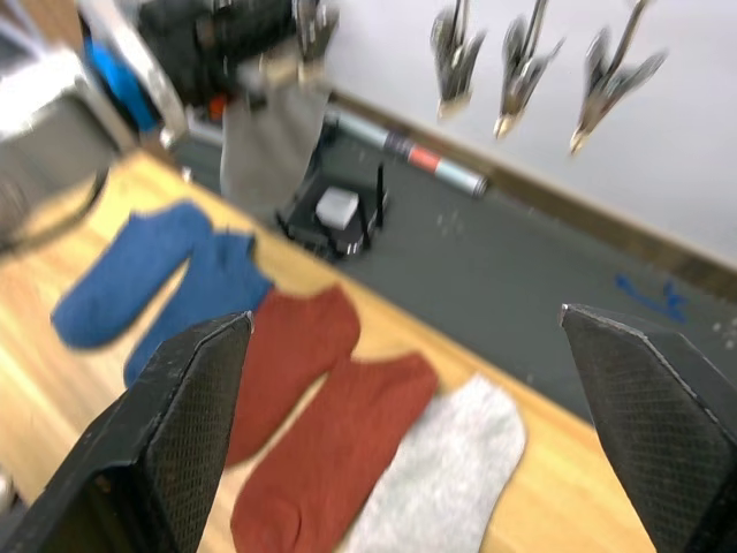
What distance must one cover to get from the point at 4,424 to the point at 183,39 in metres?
0.354

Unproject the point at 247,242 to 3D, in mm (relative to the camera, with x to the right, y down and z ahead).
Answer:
(-118, -28, 433)

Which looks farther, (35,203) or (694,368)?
(35,203)

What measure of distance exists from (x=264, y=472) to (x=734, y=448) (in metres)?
0.316

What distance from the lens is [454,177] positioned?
4.054 ft

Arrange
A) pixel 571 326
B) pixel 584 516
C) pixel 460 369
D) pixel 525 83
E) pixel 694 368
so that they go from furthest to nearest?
pixel 460 369
pixel 584 516
pixel 525 83
pixel 571 326
pixel 694 368

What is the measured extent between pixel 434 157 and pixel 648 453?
1256 millimetres

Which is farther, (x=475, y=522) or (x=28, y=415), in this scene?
(x=28, y=415)

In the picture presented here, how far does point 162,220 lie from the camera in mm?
462

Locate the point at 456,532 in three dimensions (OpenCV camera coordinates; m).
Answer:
(0.057, 0.173, 0.293)

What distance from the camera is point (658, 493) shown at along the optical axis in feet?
0.232

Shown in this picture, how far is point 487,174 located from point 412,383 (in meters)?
0.998

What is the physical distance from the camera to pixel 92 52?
22.2 cm

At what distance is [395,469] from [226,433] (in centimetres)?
25.3

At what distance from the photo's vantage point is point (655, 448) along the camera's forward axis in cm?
7.1

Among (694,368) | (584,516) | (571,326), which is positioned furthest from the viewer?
(584,516)

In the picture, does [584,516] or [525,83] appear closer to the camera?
[525,83]

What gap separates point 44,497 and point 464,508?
0.979 feet

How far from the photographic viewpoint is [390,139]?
1.321m

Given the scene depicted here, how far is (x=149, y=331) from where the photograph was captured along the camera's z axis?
1.291ft

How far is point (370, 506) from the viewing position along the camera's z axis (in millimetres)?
303

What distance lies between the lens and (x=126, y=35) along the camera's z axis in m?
0.215

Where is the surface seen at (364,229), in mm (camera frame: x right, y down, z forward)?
(-12, -102, 1103)
